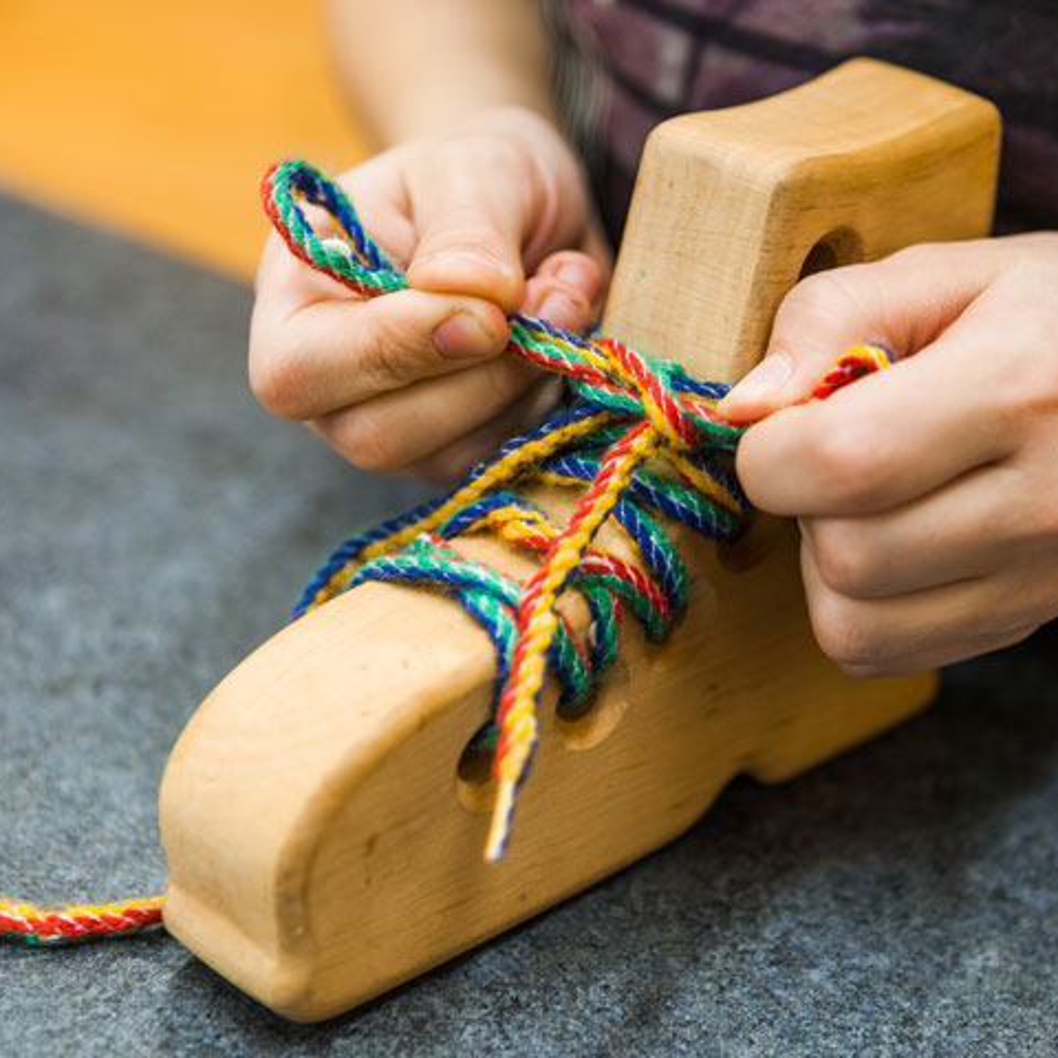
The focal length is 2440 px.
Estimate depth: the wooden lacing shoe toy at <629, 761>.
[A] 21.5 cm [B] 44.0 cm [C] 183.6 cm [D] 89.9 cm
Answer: [B]
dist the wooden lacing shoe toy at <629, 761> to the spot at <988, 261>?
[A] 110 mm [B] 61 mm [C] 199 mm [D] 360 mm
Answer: [A]
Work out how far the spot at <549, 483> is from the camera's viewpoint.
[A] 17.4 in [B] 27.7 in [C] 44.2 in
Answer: [A]
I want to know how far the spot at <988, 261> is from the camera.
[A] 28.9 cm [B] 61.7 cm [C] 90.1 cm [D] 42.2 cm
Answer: [D]
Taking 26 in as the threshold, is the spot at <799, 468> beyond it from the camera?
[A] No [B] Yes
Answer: [A]
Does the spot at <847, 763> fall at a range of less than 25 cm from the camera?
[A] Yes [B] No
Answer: [B]
